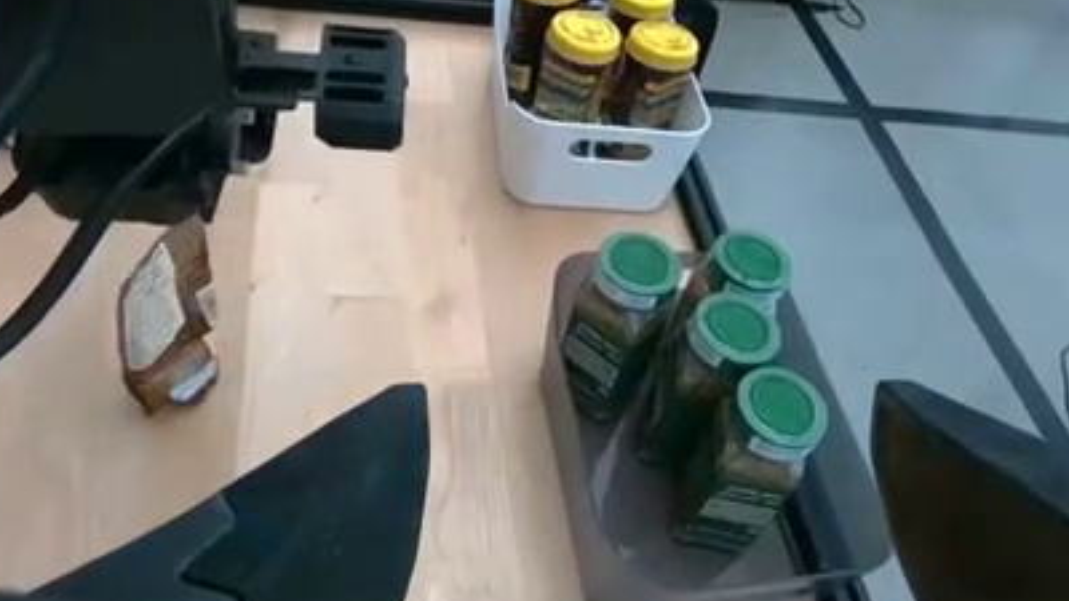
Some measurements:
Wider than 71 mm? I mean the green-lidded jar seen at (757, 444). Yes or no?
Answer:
No.
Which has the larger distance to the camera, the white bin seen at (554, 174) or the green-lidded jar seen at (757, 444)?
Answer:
The white bin.
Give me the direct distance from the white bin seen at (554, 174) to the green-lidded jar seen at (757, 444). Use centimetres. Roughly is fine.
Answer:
27 cm.
